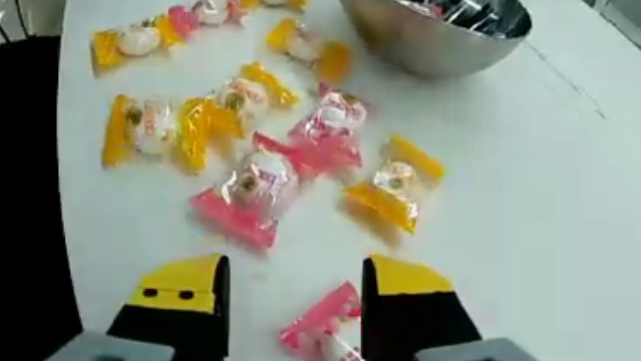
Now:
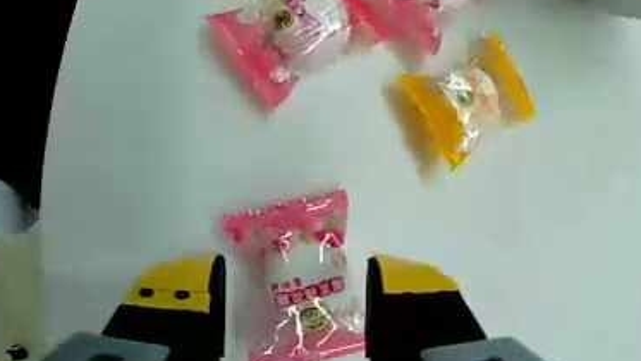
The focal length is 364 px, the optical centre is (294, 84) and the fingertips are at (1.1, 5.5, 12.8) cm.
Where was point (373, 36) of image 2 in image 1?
[313, 172]
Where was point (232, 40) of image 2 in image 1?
[218, 212]
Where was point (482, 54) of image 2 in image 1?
[391, 152]
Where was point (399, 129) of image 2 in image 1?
[360, 226]
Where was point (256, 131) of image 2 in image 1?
[264, 269]
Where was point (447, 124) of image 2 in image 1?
[393, 206]
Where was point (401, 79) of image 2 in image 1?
[345, 193]
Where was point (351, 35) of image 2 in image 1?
[298, 177]
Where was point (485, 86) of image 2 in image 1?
[405, 171]
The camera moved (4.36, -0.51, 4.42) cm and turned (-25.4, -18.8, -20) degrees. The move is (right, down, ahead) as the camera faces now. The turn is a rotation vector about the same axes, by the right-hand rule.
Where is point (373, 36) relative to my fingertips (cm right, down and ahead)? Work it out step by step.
Match in image 1: (313, 172)
Lens distortion: small
Without the rotation = (313, 172) rotated by (25.4, 18.8, 20) degrees = (433, 34)
Parallax in x = 433 - 373 = 60 px
Pixels from centre = 433 - 294 = 139 px
Depth = (focal length * move right - pixels from centre * move ahead) / parallax = (364 * 4.36 - 139 * 4.42) / 60 = (1587.04 - 614.38) / 60 = 972.66 / 60 = 16.2 cm
Right of the camera = (x - centre x) * depth / focal length = (373 - 294) * 16.2 / 364 = 3.5 cm
Down from the camera = (y - centre y) * depth / focal length = (36 - 84) * 16.2 / 364 = -2.1 cm
Offset = (right, down, depth) - fingertips = (3.5, -2.1, 16.2) - (1.1, 5.5, 12.8) = (2.4, -7.6, 3.4) cm
Between the fingers? no
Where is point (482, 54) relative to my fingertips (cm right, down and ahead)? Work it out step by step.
Match in image 1: (391, 152)
Lens distortion: too large to triangulate
Depth ~ 17.4 cm
Right of the camera ~ 9.9 cm
Down from the camera ~ -1.6 cm
Offset = (right, down, depth) - fingertips = (9.9, -1.6, 17.4) - (1.1, 5.5, 12.8) = (8.8, -7.1, 4.6) cm
Between the fingers? no
